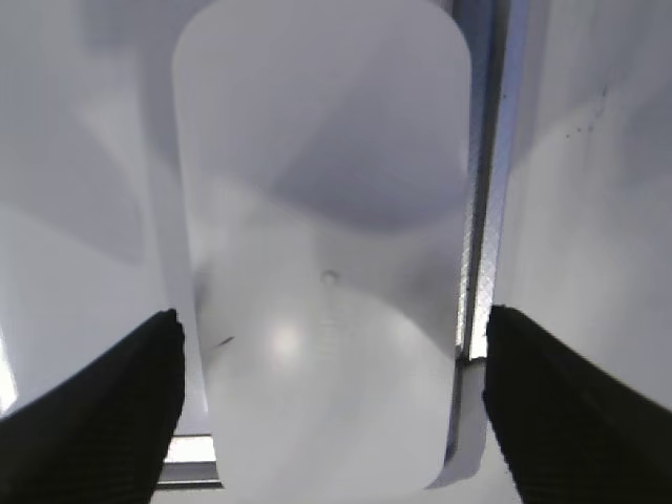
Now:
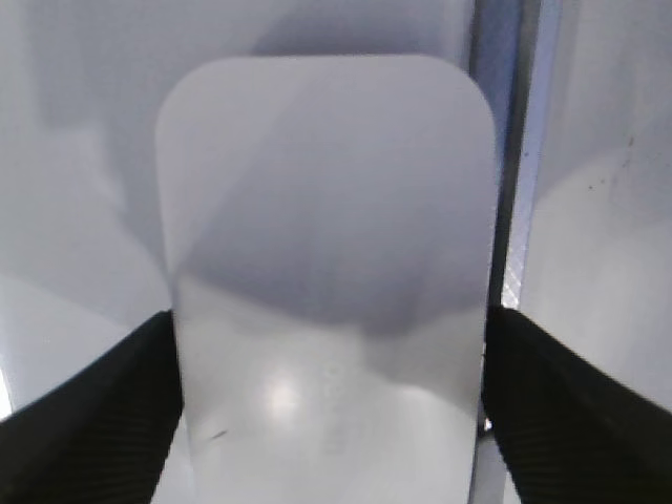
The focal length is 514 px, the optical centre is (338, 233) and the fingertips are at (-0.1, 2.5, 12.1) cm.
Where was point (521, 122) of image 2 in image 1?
[499, 66]
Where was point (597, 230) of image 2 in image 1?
[575, 180]
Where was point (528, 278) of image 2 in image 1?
[506, 236]
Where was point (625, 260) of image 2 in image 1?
[601, 212]
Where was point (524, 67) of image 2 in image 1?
[502, 15]
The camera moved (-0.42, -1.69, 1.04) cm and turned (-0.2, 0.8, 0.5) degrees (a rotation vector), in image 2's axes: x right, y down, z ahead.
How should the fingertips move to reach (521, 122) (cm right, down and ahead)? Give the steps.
Match in image 1: (499, 66)
Lens distortion: small
With the camera's turn undone = (499, 66) rotated by (0.2, -0.8, -0.5) degrees = (490, 63)
Parallax in y = 63 - 122 = -59 px
Pixels from centre = 63 - 233 = -170 px
Depth = (focal length * move down - pixels from centre * move ahead) / parallax = (514 * (-1.69) - (-170) * 1.04) / (-59) = (-868.66 - (-176.8)) / (-59) = -691.86 / (-59) = 11.7 cm
Right of the camera = (x - centre x) * depth / focal length = (521 - 338) * 11.7 / 514 = 4.2 cm
Down from the camera = (y - centre y) * depth / focal length = (122 - 233) * 11.7 / 514 = -2.5 cm
Offset = (right, down, depth) - fingertips = (4.2, -2.5, 11.7) - (-0.1, 2.5, 12.1) = (4.3, -5.0, -0.4) cm
Between the fingers? no
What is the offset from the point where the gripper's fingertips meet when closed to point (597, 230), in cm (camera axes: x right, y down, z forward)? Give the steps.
Match in image 1: (575, 180)
Lens distortion: small
With the camera's turn undone = (575, 180) rotated by (0.2, -0.8, -0.5) degrees = (566, 177)
Parallax in y = 177 - 230 = -53 px
Pixels from centre = 177 - 233 = -56 px
Depth = (focal length * move down - pixels from centre * move ahead) / parallax = (514 * (-1.69) - (-56) * 1.04) / (-53) = (-868.66 - (-58.24)) / (-53) = -810.42 / (-53) = 15.3 cm
Right of the camera = (x - centre x) * depth / focal length = (597 - 338) * 15.3 / 514 = 7.7 cm
Down from the camera = (y - centre y) * depth / focal length = (230 - 233) * 15.3 / 514 = -0.1 cm
Offset = (right, down, depth) - fingertips = (7.7, -0.1, 15.3) - (-0.1, 2.5, 12.1) = (7.8, -2.6, 3.2) cm
Between the fingers? no
